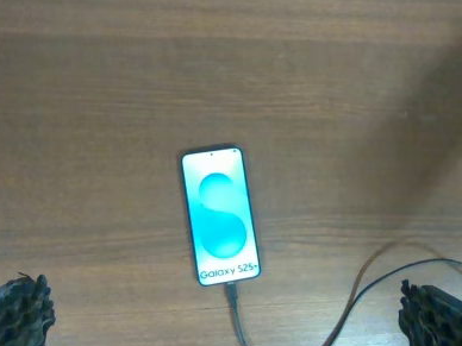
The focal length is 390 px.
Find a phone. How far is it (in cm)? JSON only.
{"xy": [224, 240], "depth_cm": 46.0}
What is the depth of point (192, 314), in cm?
45.3
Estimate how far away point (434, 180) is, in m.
0.515
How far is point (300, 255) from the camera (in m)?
0.479
